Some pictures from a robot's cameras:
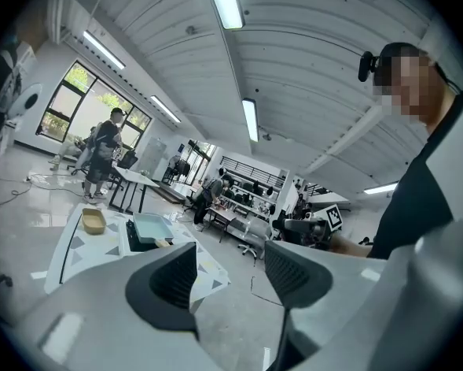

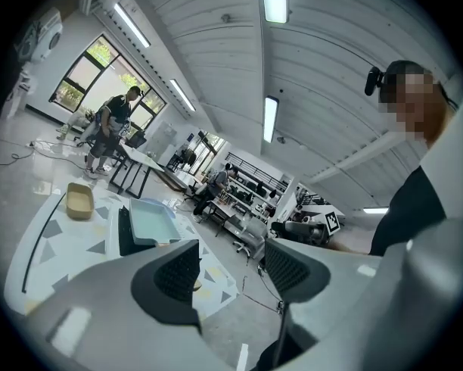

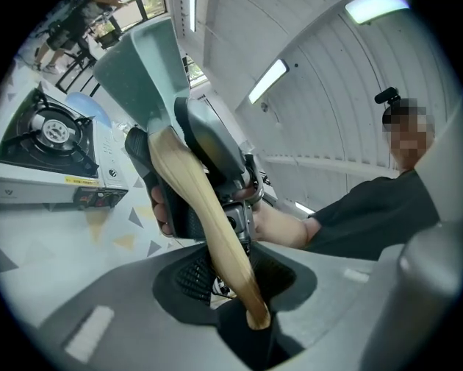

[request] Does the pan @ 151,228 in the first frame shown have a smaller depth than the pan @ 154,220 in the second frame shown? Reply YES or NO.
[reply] NO
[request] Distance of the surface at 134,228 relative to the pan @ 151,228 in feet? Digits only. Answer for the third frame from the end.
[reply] 0.3
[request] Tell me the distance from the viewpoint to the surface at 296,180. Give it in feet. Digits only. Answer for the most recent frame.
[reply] 9.9
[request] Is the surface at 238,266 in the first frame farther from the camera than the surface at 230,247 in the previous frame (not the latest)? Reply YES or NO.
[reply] NO
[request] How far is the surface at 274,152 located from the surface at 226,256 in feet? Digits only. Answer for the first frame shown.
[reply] 10.0
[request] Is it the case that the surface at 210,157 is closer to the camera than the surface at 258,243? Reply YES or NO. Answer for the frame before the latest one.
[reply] NO
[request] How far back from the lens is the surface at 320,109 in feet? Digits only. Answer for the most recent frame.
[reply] 3.9
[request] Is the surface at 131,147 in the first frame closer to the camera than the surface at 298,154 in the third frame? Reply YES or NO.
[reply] NO
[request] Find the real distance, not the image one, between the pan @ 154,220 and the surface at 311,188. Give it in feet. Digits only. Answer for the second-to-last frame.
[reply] 13.1
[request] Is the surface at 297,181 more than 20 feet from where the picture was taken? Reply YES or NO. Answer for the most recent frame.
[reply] NO
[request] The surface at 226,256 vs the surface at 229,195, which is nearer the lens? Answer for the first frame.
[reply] surface at 226,256
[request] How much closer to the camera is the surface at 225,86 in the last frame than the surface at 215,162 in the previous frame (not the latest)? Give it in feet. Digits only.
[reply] 6.0
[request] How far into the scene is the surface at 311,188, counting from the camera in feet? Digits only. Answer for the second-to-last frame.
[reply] 10.5
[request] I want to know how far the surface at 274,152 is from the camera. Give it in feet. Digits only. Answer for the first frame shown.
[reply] 11.3
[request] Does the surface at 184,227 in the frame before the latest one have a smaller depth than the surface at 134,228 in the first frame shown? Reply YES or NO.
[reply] NO
